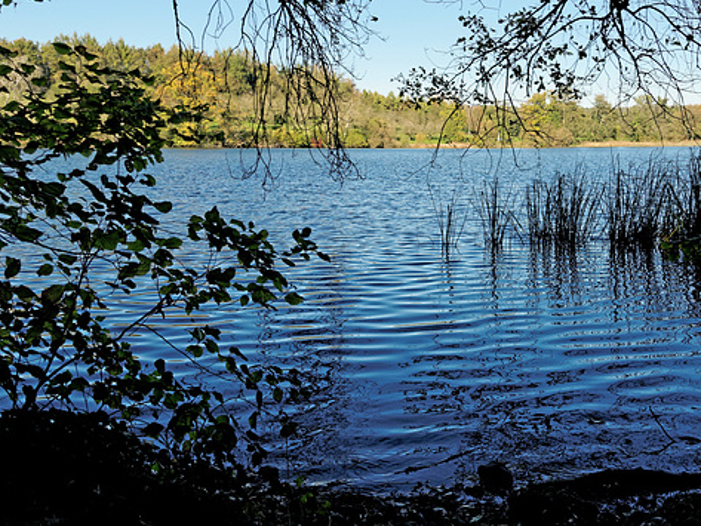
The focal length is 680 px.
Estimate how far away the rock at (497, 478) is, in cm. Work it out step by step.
Opposite edges: (478, 478), (513, 478)
True size ~ 17.9 cm
Apparent size = 513 - 478 = 35 px
Distance from the camera = focal length * true size / apparent size = 680 * 17.9 / 35 = 347.8 cm
